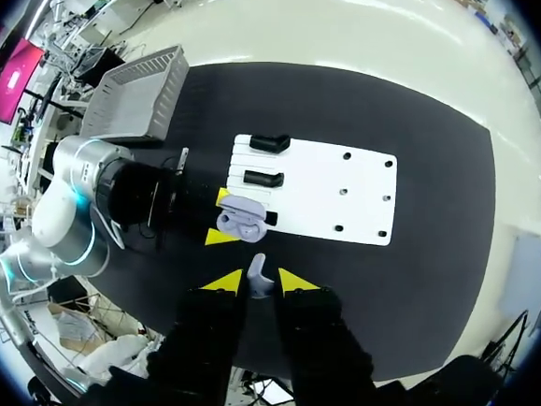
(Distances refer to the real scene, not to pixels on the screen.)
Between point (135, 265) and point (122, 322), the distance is 164 centimeters.
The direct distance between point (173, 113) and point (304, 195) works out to 34 centimeters.
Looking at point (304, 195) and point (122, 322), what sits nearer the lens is point (304, 195).
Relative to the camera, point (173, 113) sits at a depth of 37 centimeters.
